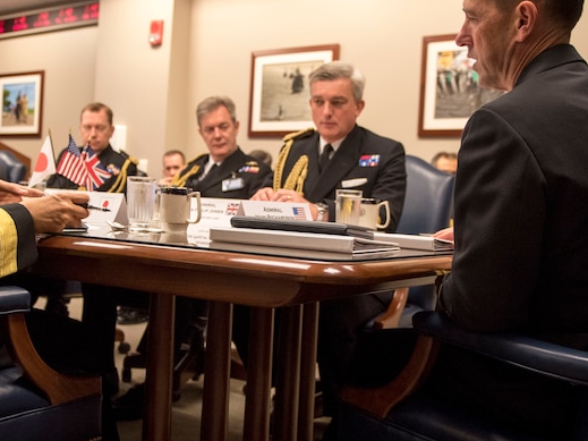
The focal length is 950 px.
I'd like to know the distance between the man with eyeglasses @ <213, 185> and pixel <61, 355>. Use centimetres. 180.6 cm
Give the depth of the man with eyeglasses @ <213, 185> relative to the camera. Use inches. 149.6 in
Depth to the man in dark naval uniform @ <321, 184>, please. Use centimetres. 323.1 cm
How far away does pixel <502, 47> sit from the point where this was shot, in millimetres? 2040 mm
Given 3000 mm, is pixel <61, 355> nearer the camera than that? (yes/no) yes
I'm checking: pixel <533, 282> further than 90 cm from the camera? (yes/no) yes
